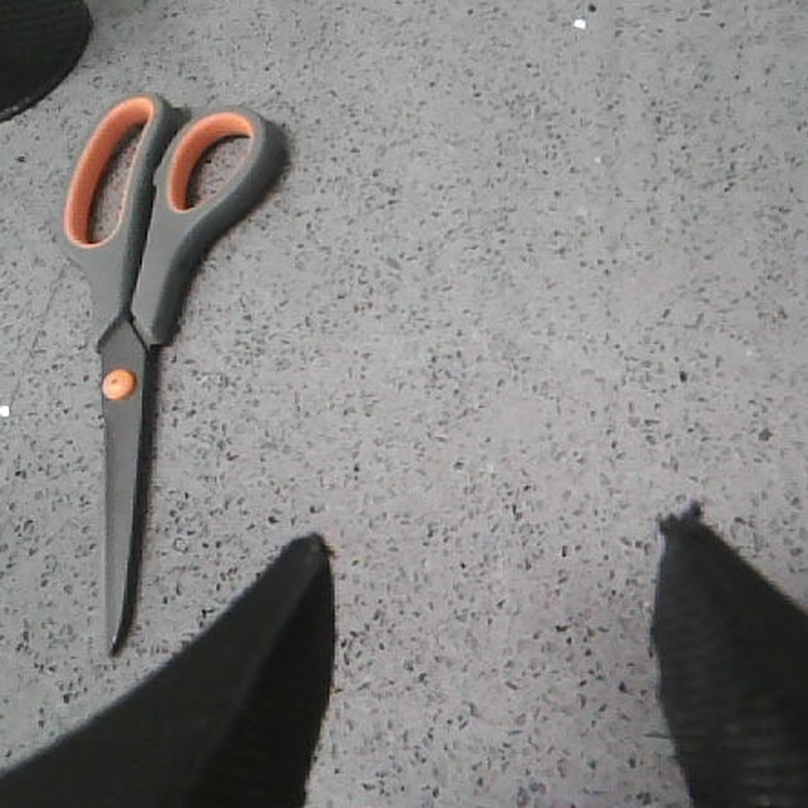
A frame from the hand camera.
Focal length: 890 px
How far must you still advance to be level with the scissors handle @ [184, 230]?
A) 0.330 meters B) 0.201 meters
B

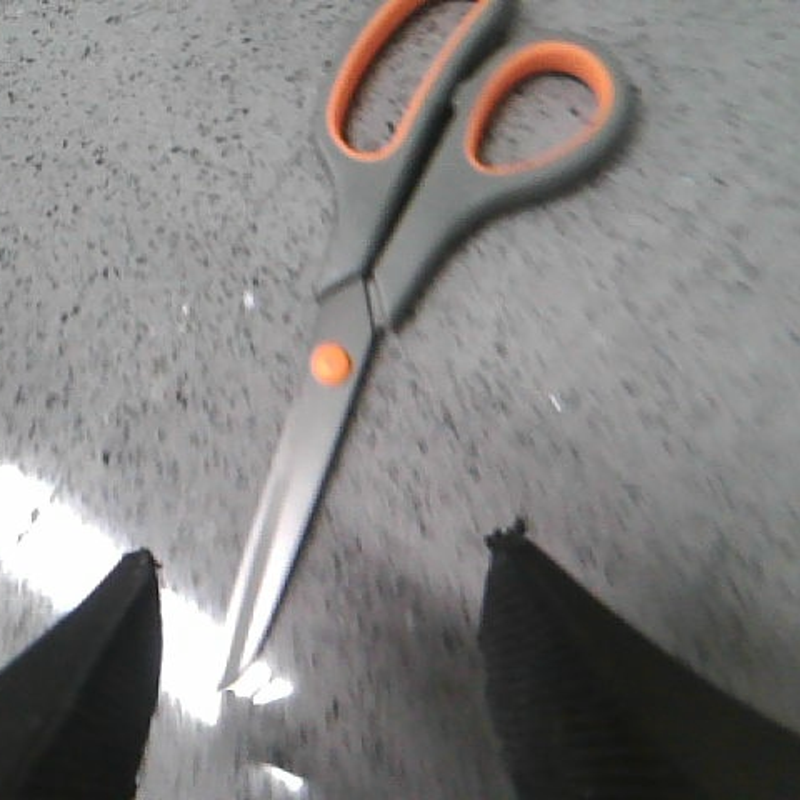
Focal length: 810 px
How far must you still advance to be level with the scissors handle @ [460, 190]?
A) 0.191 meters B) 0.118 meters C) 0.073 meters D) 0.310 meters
B

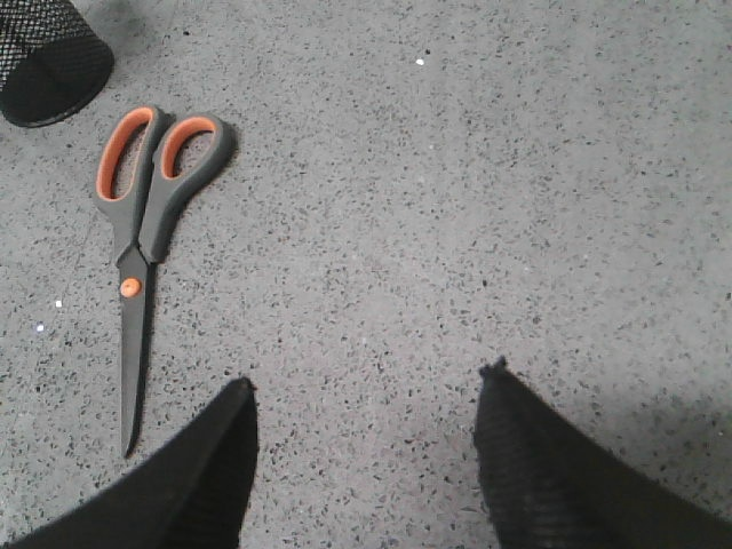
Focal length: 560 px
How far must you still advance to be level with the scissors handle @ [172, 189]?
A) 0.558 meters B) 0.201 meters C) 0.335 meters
B

